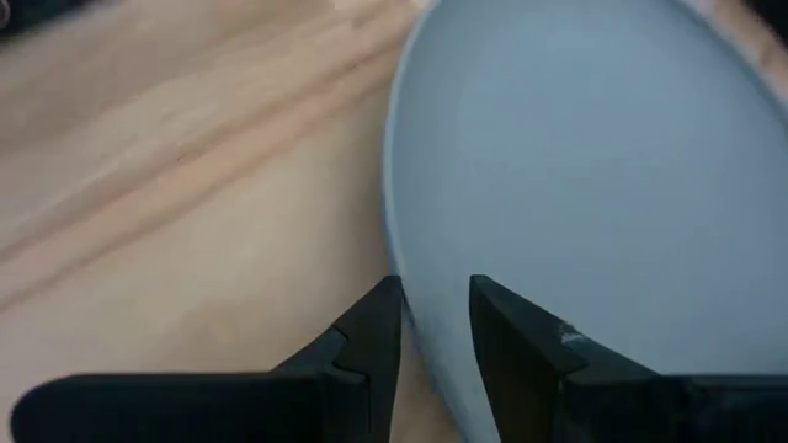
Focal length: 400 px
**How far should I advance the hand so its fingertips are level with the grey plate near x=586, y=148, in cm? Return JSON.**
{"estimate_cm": 8.3}

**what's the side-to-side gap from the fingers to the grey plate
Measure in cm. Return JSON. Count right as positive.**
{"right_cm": 7.5}

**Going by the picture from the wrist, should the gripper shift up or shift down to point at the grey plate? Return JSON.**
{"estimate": "up"}

